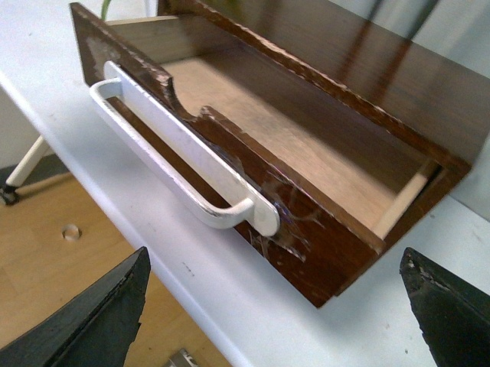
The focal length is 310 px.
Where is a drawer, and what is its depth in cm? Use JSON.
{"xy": [349, 177], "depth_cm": 29.8}
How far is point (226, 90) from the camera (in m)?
0.365
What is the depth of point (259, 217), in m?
0.200
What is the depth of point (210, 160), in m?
0.212
